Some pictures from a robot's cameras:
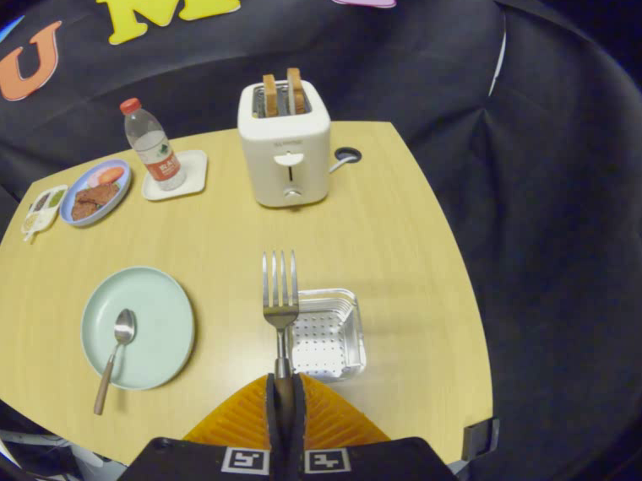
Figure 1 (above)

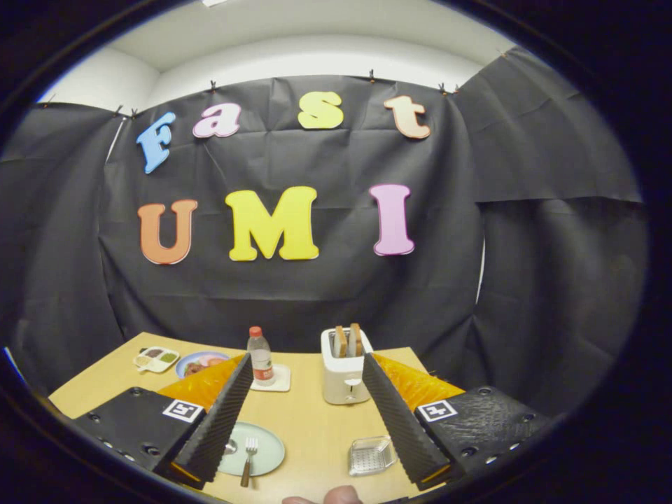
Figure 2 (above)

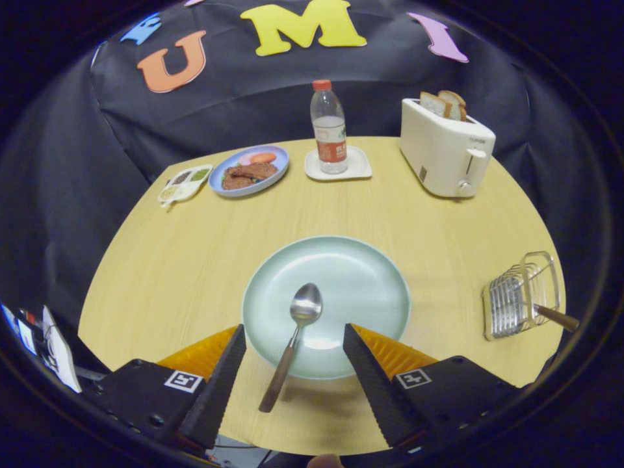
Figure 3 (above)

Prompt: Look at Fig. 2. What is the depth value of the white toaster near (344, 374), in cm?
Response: around 42.1 centimetres

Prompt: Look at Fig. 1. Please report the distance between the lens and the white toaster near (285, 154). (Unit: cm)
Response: around 33.4 centimetres

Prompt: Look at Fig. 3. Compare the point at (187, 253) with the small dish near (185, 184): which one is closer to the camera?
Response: the point at (187, 253)

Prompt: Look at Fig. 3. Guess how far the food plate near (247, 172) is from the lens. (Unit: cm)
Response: around 43.8 centimetres

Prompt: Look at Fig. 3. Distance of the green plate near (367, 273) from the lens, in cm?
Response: around 27.1 centimetres

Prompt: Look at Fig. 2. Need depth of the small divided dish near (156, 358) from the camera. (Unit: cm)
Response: around 49.7 centimetres

